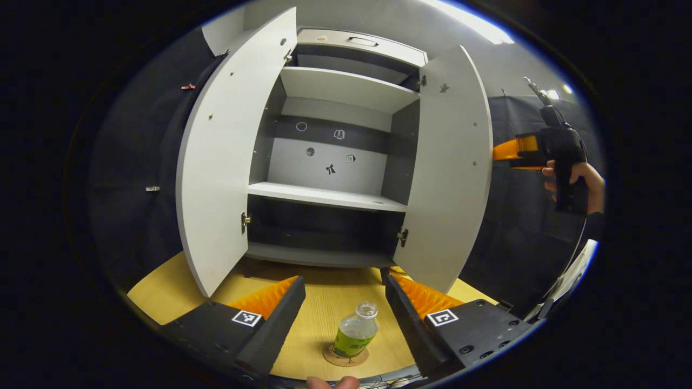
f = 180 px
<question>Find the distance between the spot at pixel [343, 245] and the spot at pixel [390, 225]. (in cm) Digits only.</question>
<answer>18.2</answer>
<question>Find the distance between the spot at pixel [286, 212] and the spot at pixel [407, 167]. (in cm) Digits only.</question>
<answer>50.0</answer>
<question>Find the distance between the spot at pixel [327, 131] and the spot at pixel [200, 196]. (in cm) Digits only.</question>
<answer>59.5</answer>
